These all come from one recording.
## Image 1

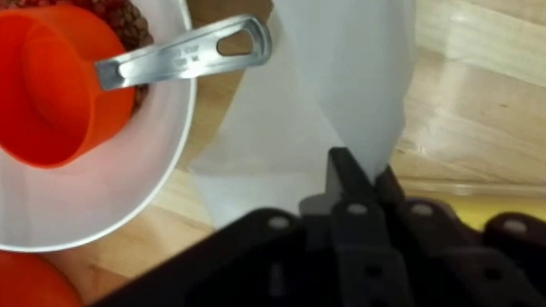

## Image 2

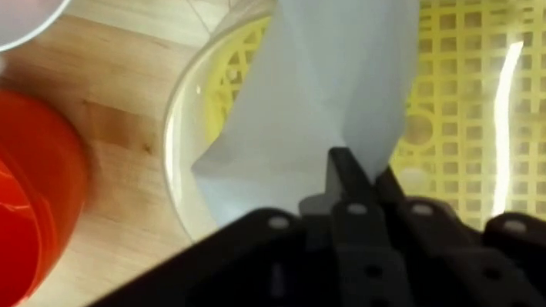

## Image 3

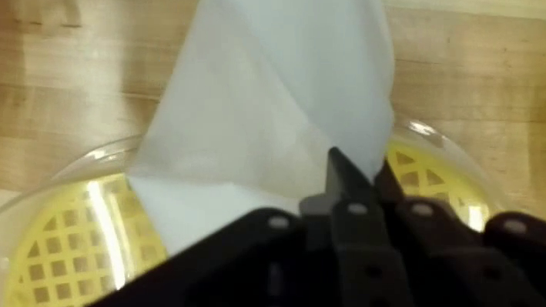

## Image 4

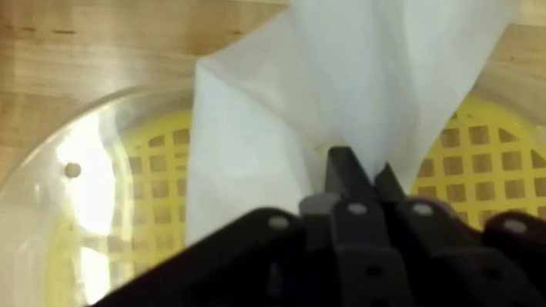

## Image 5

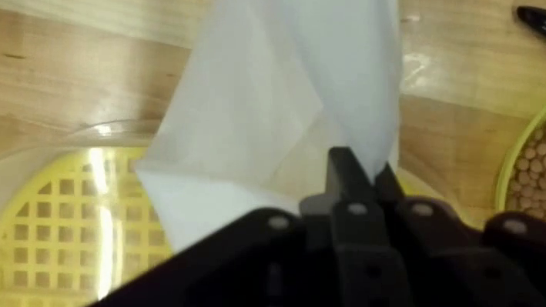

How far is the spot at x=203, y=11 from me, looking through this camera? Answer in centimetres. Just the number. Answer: 26.7
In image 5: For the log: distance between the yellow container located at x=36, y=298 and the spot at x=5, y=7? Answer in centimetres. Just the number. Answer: 14.4
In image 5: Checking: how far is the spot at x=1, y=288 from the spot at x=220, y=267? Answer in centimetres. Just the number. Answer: 20.6
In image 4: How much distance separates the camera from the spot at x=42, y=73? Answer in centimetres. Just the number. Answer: 26.1
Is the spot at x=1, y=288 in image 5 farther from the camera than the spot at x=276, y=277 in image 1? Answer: Yes.
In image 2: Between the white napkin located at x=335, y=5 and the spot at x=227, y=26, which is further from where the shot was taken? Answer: spot at x=227, y=26
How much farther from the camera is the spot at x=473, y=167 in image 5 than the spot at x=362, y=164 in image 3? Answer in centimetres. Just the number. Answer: 9.9
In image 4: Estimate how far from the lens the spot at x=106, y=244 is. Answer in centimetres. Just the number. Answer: 24.3
